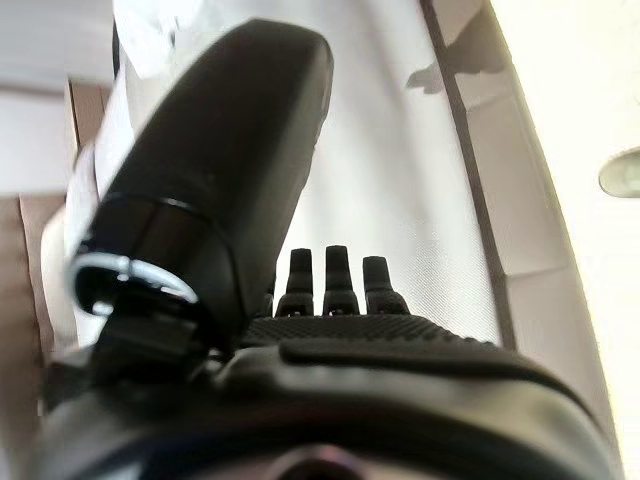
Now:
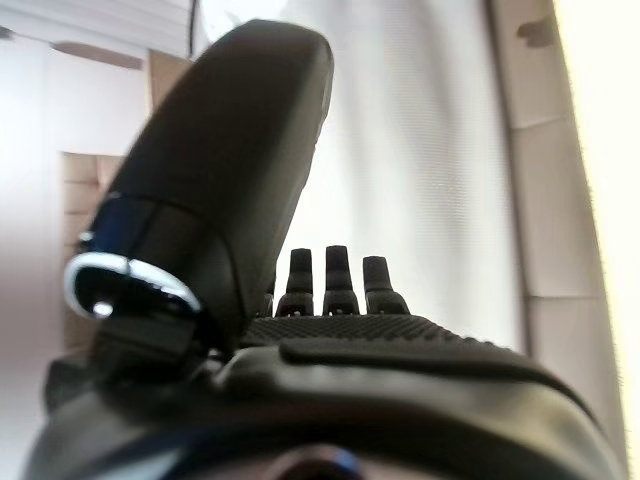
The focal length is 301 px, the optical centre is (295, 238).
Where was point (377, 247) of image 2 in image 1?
hidden
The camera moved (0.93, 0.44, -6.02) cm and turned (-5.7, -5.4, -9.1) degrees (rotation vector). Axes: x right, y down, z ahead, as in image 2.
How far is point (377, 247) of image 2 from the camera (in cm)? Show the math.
Same point in image 1: hidden, so can't triangulate
Estimated depth ≈ 32.9 cm
